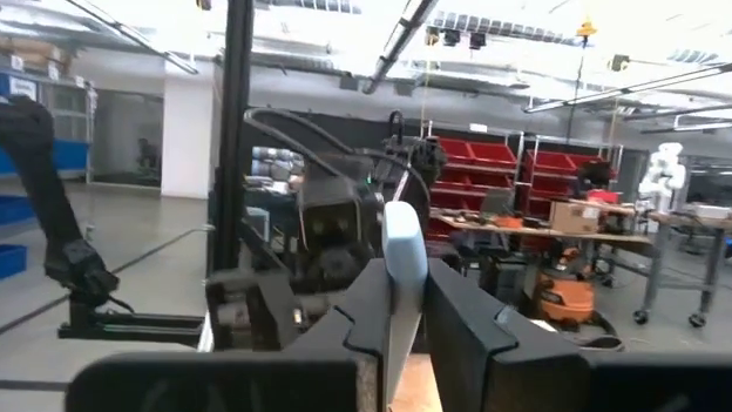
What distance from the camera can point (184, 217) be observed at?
4993 millimetres

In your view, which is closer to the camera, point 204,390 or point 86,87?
point 204,390

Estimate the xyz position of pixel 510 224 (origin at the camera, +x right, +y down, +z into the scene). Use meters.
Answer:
(1.141, 0.148, 2.990)

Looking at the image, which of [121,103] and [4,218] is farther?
[121,103]

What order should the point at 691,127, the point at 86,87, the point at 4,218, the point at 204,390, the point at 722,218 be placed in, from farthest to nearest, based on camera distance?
1. the point at 691,127
2. the point at 86,87
3. the point at 4,218
4. the point at 722,218
5. the point at 204,390

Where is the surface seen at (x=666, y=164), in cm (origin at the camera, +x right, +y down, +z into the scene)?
(232.5, -31.7, 291.3)

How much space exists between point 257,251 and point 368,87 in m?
4.352

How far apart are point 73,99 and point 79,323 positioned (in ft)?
15.328

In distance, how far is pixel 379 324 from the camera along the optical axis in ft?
0.222

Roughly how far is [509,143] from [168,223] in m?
4.240

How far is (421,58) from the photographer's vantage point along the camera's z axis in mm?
4627

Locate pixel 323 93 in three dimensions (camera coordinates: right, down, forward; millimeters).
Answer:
(-528, -1391, 4709)

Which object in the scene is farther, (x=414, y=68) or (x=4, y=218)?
(x=414, y=68)

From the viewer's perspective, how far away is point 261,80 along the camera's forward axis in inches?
180.20

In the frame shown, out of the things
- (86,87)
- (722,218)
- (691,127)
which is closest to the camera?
(722,218)

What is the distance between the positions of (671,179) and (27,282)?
496.3 centimetres

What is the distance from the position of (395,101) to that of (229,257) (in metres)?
4.393

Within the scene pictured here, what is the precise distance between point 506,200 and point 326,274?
3985mm

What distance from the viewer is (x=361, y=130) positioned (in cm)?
448.2

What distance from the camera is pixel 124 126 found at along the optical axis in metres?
4.719

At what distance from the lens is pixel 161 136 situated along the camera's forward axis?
15.874 feet

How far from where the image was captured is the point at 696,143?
183.89 inches

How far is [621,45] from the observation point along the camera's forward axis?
13.358ft
